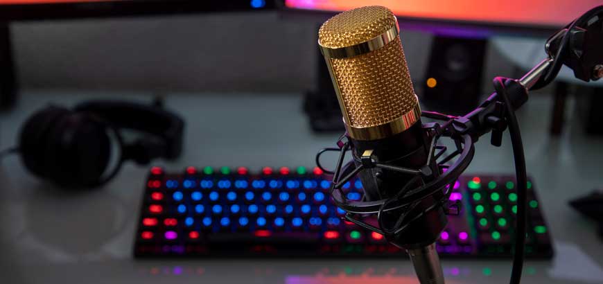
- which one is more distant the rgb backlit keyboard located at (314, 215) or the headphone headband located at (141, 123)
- The headphone headband.
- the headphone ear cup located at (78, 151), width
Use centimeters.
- 8.5 cm.
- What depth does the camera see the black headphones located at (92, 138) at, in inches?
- 44.2 in.
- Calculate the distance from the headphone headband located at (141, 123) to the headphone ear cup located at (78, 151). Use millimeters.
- 179 mm.
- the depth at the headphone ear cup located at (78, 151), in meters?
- 1.102 m.
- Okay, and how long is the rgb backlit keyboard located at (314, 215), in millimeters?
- 424 mm.
